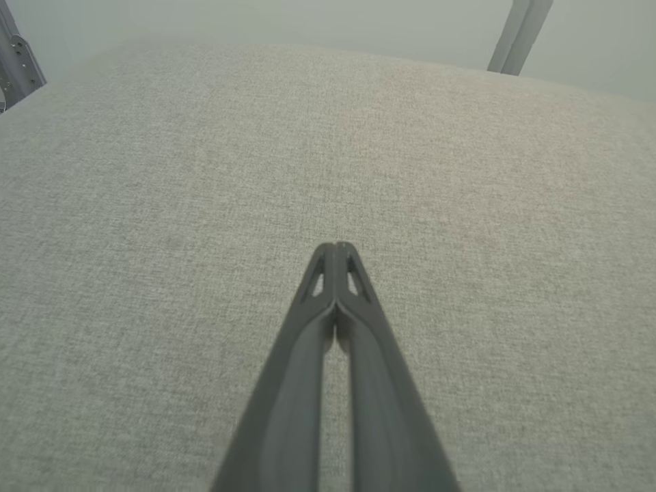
Camera-to-pixel (495, 306) range?
Answer: I'd say 16.2 cm.
Which has more distance from the camera: pixel (23, 124) or pixel (193, 362)?
Answer: Pixel (23, 124) is more distant.
Pixel (65, 144) is further than pixel (168, 264) by how much?
Answer: It's 5.4 cm deeper.
Quick one: depth of pixel (163, 103)?
Answer: Looks like 25.2 cm.
what is distance between pixel (163, 103) and pixel (23, 124)
Answer: Approximately 10.3 cm.
What is the depth value of pixel (432, 199)?
Answer: Its depth is about 20.2 cm.
